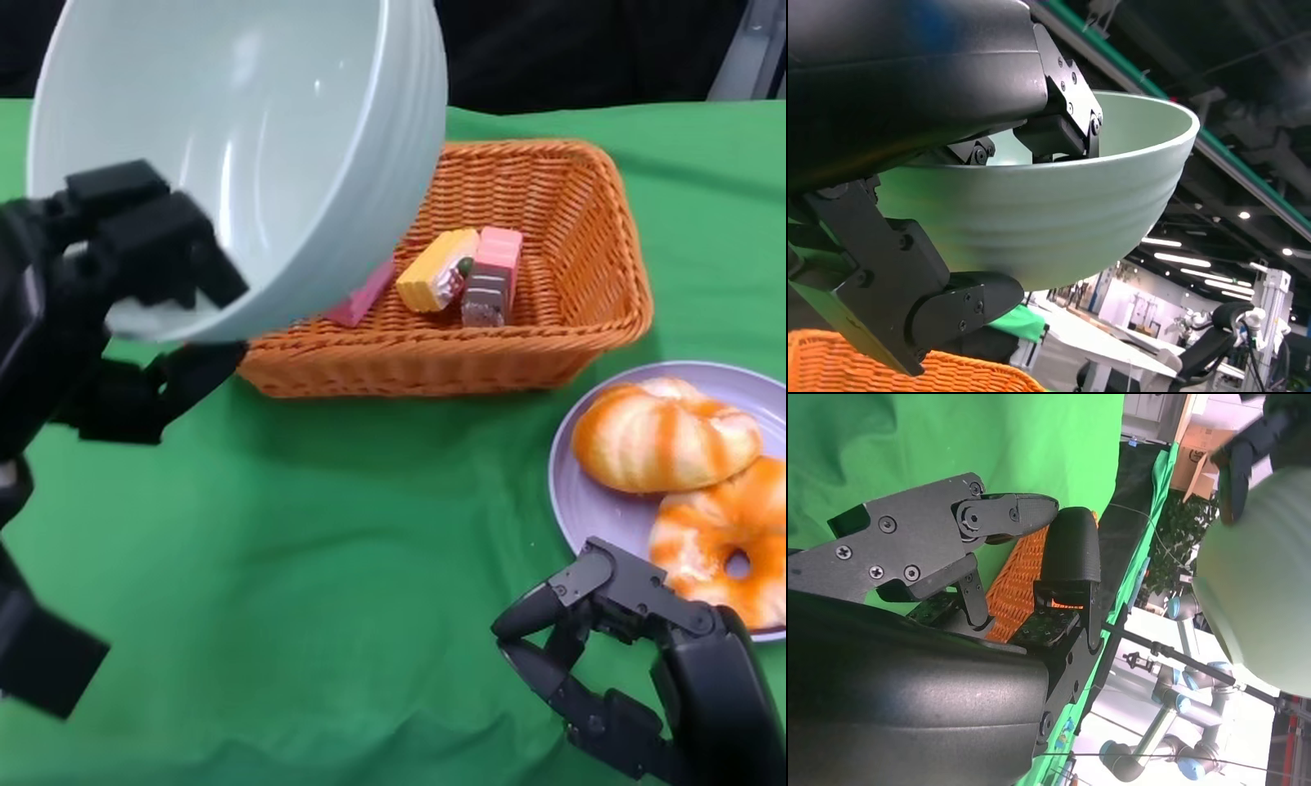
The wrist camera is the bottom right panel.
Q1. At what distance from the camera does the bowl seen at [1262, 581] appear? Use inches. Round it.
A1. About 9 inches from the camera.

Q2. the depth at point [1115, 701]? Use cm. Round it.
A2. Close to 188 centimeters.

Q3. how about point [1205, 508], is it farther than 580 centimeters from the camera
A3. No

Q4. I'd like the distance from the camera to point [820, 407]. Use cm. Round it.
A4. Depth: 16 centimeters.

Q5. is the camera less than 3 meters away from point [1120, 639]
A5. Yes

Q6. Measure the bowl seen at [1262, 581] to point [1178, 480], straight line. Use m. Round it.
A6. Approximately 2.23 meters.

